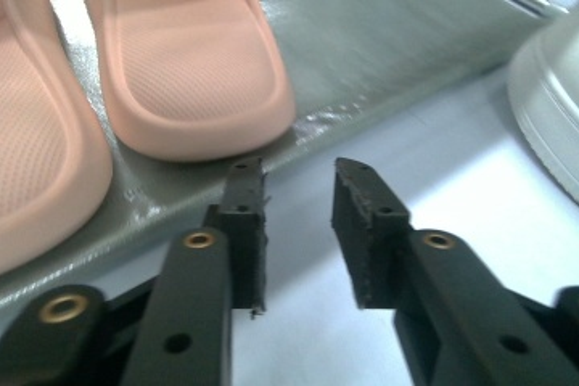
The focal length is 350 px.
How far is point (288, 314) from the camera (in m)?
0.130
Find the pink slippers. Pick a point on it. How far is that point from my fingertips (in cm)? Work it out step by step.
Where the fingertips would meet: pixel (307, 199), depth ≈ 11.2 cm
Pink slippers: pixel (193, 79), depth ≈ 15.2 cm
Ahead = object depth - fingertip depth = 15.2 - 11.2 = 4.0 cm
Right of the fingertips ≈ -4.6 cm
Down from the fingertips ≈ -5.1 cm
Distance = sqrt(ahead^2 + right^2 + down^2) = sqrt(4.0^2 + (-4.6)^2 + (-5.1)^2) = 7.9 cm
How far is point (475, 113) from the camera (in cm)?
20.7
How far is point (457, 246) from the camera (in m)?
0.073
